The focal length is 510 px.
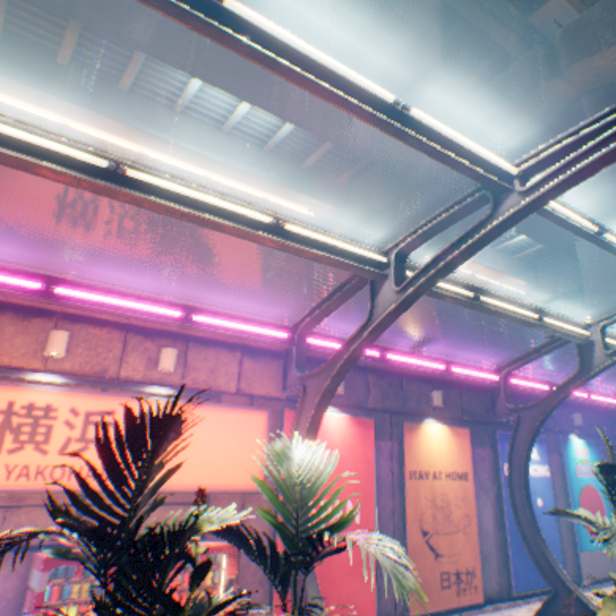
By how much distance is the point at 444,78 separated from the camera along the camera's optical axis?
52.0ft

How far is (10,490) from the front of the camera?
8.78 metres

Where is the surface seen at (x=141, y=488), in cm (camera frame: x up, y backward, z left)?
(-152, -473, 138)

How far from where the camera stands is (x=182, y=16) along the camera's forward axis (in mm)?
4628

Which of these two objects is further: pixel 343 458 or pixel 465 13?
pixel 465 13

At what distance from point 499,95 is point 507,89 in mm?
316

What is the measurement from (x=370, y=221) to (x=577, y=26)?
10078 millimetres

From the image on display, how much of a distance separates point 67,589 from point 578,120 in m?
16.2

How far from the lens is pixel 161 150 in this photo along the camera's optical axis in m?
18.2

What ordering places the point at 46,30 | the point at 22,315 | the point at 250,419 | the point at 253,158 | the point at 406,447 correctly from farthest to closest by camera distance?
the point at 253,158, the point at 46,30, the point at 406,447, the point at 250,419, the point at 22,315

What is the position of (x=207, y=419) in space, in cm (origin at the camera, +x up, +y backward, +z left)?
(-216, -1067, 190)

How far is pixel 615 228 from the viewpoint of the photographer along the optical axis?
69.2 ft

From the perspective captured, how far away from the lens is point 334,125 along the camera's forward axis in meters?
16.2

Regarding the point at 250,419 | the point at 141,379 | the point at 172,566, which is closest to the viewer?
the point at 172,566

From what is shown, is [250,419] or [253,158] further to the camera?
[253,158]

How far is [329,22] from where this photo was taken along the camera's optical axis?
14315 millimetres

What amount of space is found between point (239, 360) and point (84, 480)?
278 inches

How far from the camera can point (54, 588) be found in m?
8.26

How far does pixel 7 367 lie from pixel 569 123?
15.4 m

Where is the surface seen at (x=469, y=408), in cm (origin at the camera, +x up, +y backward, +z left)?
(-303, -1522, -502)

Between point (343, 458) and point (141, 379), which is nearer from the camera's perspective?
point (141, 379)

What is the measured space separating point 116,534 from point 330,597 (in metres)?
8.39

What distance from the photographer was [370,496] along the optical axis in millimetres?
12380
